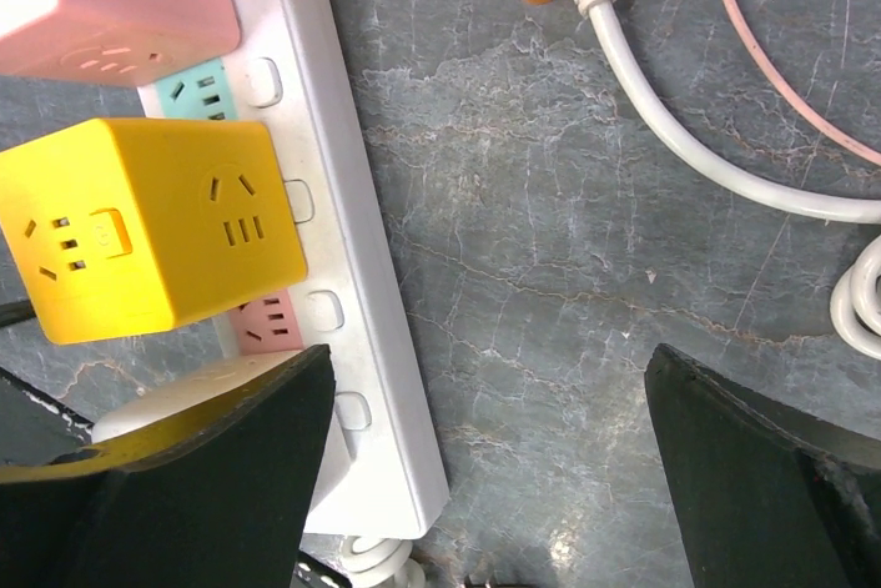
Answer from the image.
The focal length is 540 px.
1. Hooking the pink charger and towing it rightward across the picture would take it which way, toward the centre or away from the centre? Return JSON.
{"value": "toward the centre"}
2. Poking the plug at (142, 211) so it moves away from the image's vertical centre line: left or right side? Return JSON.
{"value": "right"}
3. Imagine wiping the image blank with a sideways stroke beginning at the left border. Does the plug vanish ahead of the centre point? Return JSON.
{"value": "yes"}
